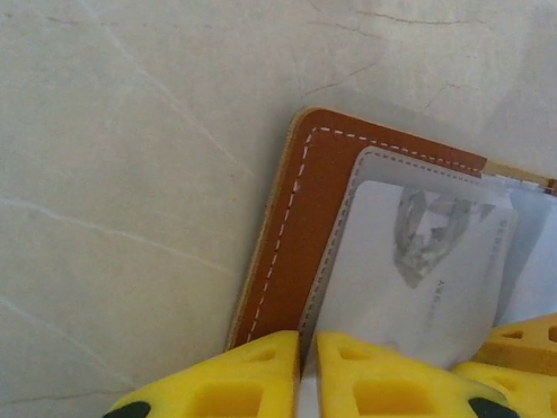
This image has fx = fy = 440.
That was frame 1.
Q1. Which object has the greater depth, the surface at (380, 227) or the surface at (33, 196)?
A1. The surface at (380, 227)

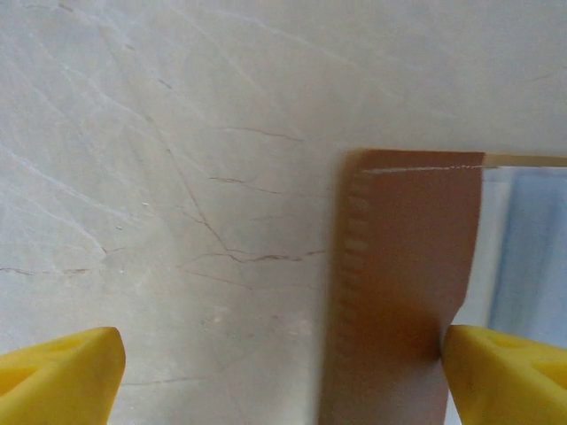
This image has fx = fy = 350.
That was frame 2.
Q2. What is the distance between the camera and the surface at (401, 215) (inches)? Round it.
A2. Roughly 4 inches

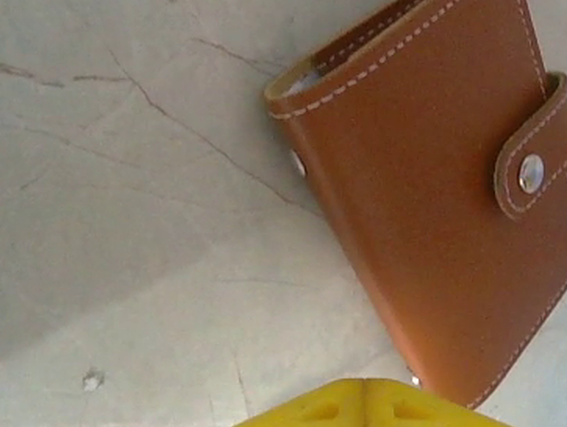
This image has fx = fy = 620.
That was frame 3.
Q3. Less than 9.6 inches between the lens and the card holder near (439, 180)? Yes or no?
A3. Yes

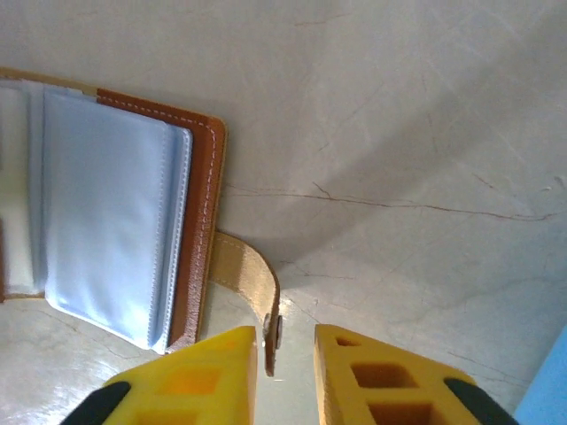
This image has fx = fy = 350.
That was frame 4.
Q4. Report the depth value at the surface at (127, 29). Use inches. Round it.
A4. Roughly 5 inches

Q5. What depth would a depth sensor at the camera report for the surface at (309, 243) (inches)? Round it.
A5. Roughly 5 inches

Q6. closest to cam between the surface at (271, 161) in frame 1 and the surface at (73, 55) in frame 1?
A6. The surface at (73, 55) in frame 1

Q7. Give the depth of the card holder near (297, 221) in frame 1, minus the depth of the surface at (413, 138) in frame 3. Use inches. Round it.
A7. -2 inches

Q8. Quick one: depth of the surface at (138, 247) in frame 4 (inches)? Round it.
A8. Roughly 5 inches

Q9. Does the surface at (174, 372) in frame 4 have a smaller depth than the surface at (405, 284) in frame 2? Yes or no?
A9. Yes

